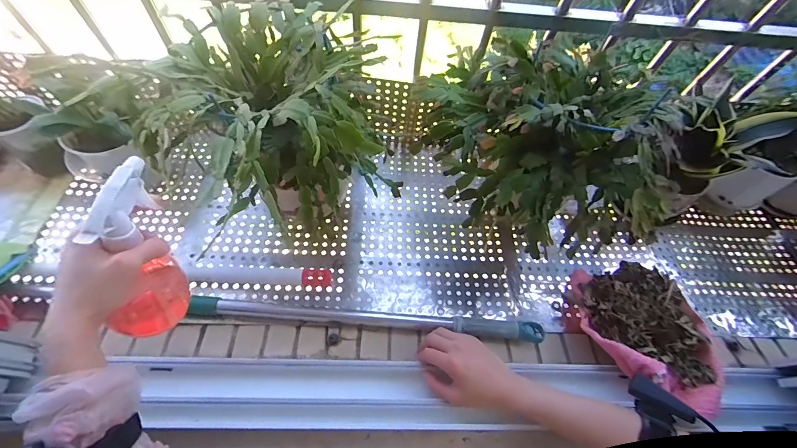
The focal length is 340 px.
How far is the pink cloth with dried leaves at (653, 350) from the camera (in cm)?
57.1
